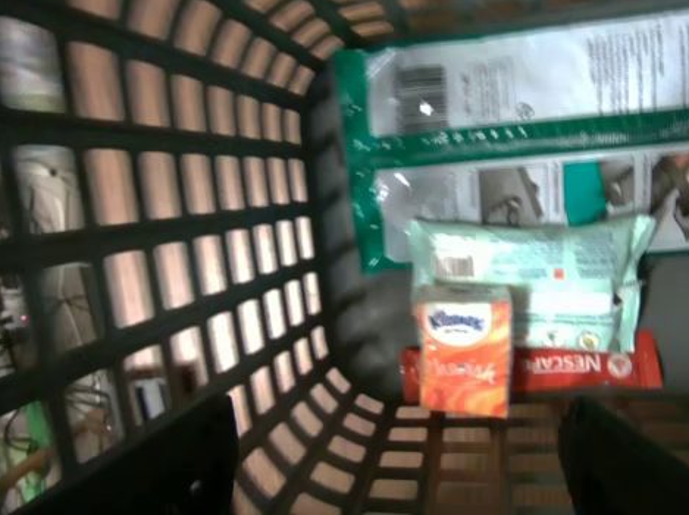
Q: Do we move right or left to line up with the basket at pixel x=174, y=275?
A: left
Q: I need to center on the small orange tissue pack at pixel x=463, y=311. Shift left or right?
A: right
Q: How far in the gripper's pointing direction does the small orange tissue pack lie beyond the fingertips? (Unit: cm)
A: 14.5 centimetres
Q: Left of the end effector or right of it, where's the pale white-green packet?
A: right
Q: Along the tool's pointing axis, how far past the tip is the pale white-green packet? (Unit: cm)
A: 16.4 centimetres
Q: From the fingertips, how far forward (along the gripper axis) is the basket? (Unit: cm)
A: 9.4 centimetres
